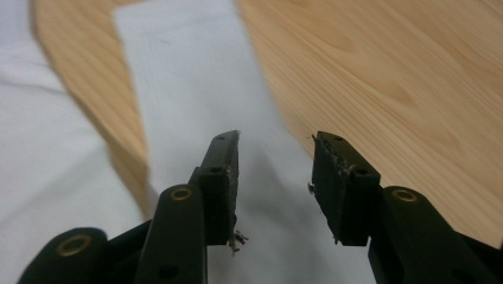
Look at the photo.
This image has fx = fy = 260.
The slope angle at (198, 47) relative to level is 1°.
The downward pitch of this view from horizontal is 72°.
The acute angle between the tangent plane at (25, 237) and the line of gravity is 88°.
